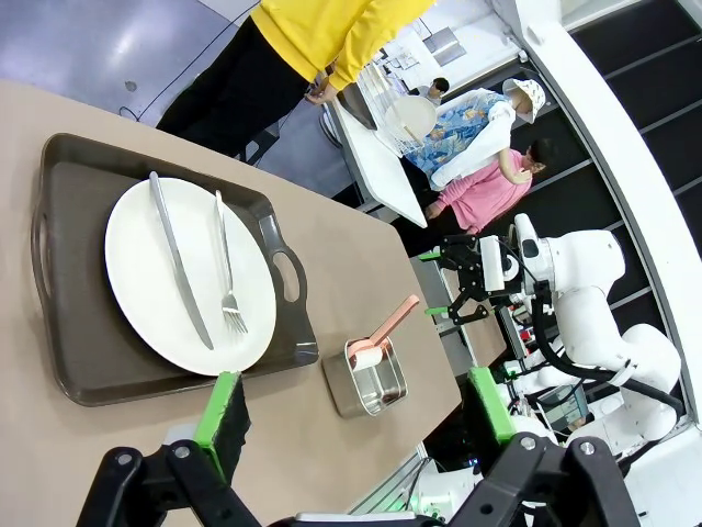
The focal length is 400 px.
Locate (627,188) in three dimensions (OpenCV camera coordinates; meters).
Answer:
(2.508, -0.732, 2.930)

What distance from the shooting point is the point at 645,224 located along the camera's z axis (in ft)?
9.39

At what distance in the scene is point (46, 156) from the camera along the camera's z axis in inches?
12.50

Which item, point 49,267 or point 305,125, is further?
point 305,125

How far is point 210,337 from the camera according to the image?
1.429 feet

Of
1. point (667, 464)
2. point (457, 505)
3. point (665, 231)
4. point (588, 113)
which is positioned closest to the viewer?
point (457, 505)

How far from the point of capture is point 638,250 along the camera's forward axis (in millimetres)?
3004

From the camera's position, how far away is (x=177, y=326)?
405mm

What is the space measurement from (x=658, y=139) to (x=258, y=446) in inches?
158.14

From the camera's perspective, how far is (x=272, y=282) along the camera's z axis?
565 millimetres

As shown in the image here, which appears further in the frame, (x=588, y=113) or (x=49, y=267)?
(x=588, y=113)

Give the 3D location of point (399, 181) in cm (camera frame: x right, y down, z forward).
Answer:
(21.9, -38.4, 170.7)

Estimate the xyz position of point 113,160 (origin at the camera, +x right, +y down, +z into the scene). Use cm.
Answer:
(-27.7, -12.7, 39.9)

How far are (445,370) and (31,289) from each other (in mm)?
1067

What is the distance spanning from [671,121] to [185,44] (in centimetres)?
407.1

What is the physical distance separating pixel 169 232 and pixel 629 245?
3866 millimetres

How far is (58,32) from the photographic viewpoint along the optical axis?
48.54 inches

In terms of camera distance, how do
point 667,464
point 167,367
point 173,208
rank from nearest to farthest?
1. point 167,367
2. point 173,208
3. point 667,464

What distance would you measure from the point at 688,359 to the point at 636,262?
1.06m

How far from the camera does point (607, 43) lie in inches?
113.60

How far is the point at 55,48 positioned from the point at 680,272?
462.4cm

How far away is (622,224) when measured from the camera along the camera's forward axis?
3088 mm

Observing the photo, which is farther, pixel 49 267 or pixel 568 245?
pixel 568 245
